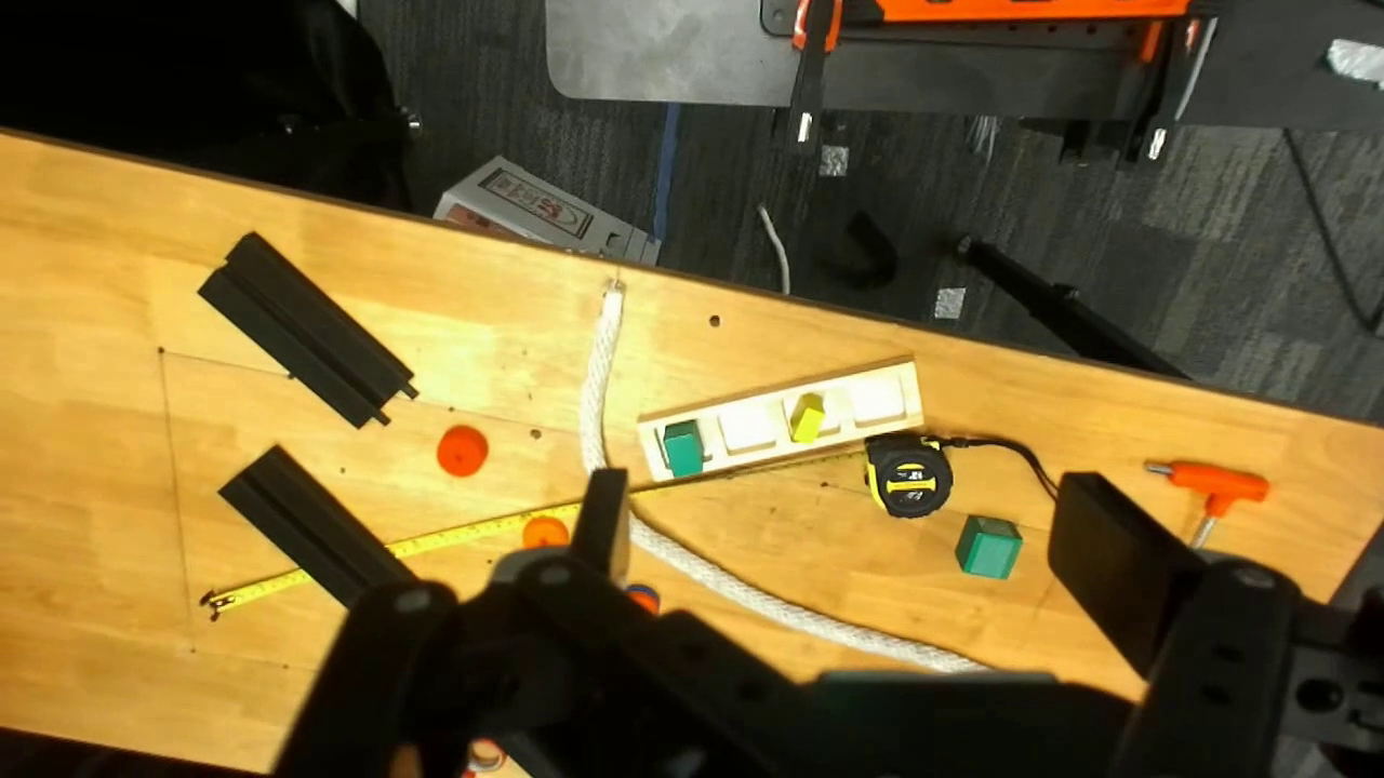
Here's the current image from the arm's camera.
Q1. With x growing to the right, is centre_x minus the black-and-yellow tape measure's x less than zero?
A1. yes

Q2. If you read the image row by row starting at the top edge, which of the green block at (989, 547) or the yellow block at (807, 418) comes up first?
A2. the yellow block

